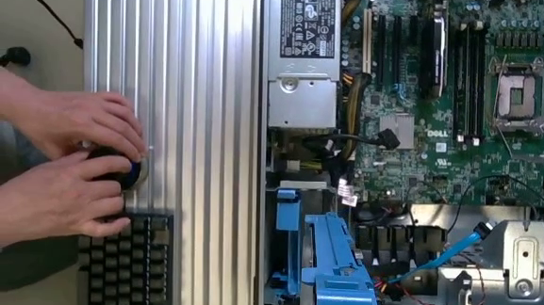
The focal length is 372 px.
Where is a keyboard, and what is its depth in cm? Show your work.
Position in the image: (124, 298)
Opposite edges: (87, 301), (168, 303)
Size in the image = √((168 - 87)² + (303 - 301)²) = 81 px
Actual size ≈ 10.8 cm
Depth = focal length · actual size / size in the image = 372 · 10.8 / 81 = 49.6 cm
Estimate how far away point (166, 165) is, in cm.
52.5
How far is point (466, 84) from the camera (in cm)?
47.0
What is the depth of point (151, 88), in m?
0.525
